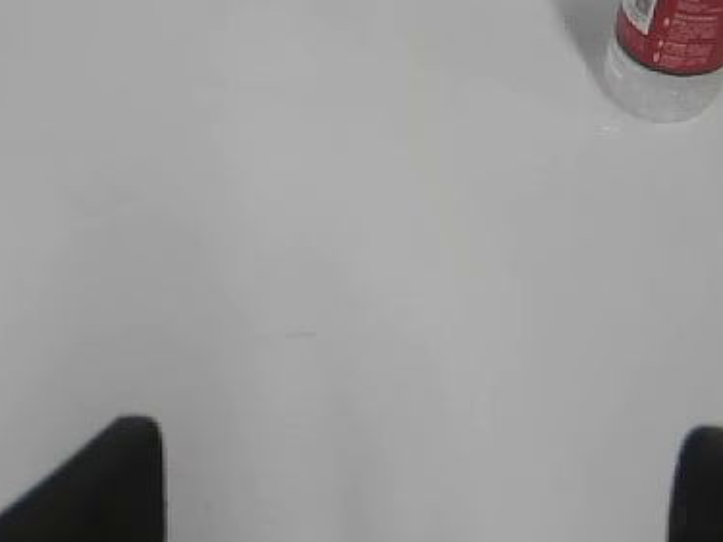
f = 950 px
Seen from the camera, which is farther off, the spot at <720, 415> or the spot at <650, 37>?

the spot at <650, 37>

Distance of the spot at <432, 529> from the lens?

352mm

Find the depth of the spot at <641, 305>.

411mm

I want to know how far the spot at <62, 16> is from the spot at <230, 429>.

298mm

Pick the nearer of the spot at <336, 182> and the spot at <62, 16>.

the spot at <336, 182>

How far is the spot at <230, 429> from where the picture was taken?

380mm

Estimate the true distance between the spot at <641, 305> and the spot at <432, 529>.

137mm

